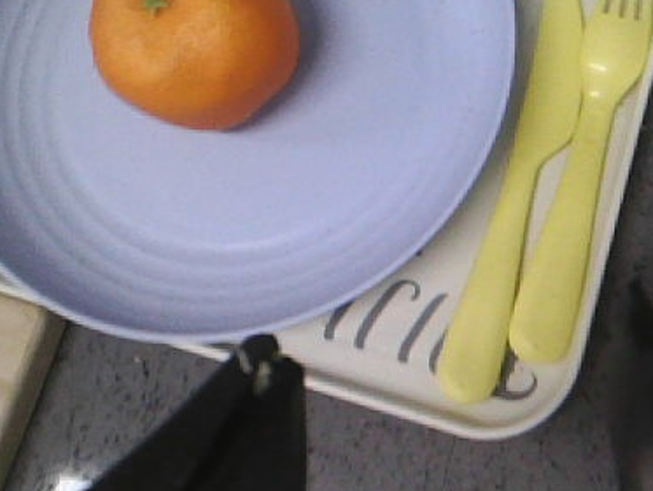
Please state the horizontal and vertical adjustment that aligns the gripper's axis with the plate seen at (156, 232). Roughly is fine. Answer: left: 11cm, down: 7cm
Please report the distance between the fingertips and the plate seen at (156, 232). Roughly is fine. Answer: approximately 24cm
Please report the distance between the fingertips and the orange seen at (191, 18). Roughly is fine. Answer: approximately 20cm
